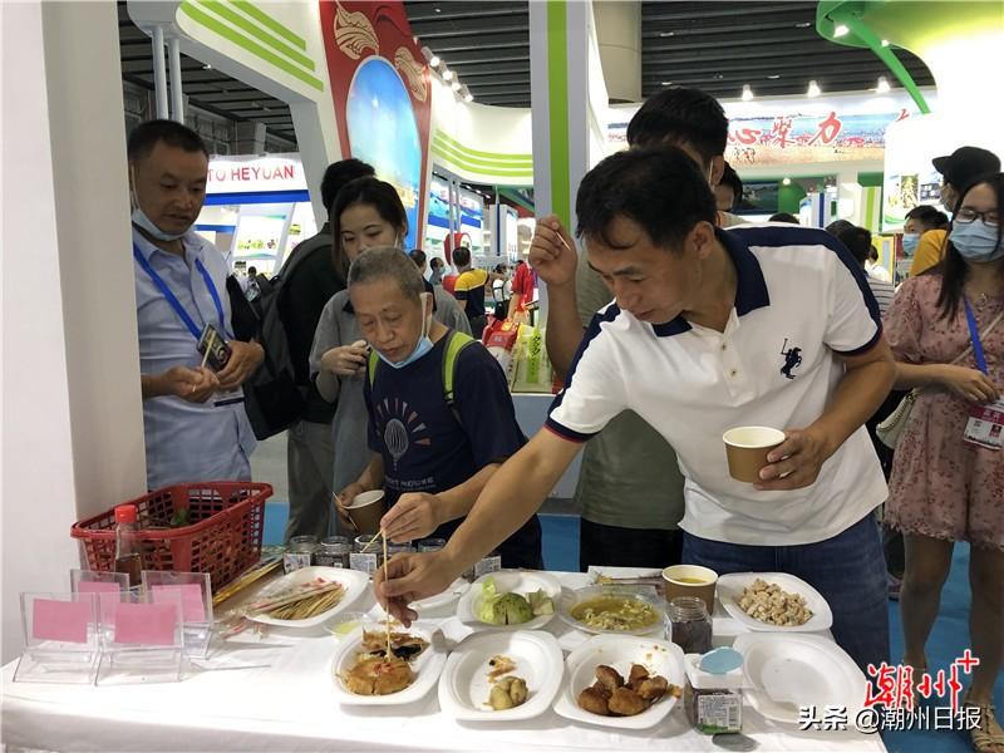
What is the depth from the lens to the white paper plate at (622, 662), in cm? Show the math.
Edge pixels: (564, 680), (686, 680)
Physical size across the view ≈ 22.4 cm
Apparent size = 686 - 564 = 122 px
Focal length ≈ 760 px
Distance from the camera = focal length · physical size / apparent size = 760 · 22.4 / 122 = 139.5 cm
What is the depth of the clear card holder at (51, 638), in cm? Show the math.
Edge pixels: (56, 595), (56, 683)
Physical size across the view ≈ 16.5 cm
Apparent size = 683 - 595 = 88 px
Distance from the camera = focal length · physical size / apparent size = 760 · 16.5 / 88 = 142.5 cm
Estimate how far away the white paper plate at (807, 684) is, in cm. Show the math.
Edge pixels: (743, 680), (866, 681)
Physical size across the view ≈ 21.5 cm
Apparent size = √((866 - 743)² + (681 - 680)²) = 123 px
Distance from the camera = focal length · physical size / apparent size = 760 · 21.5 / 123 = 132.8 cm
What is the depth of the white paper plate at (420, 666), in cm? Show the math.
Edge pixels: (330, 666), (443, 666)
Physical size across the view ≈ 20.7 cm
Apparent size = 443 - 330 = 113 px
Distance from the camera = focal length · physical size / apparent size = 760 · 20.7 / 113 = 139.2 cm
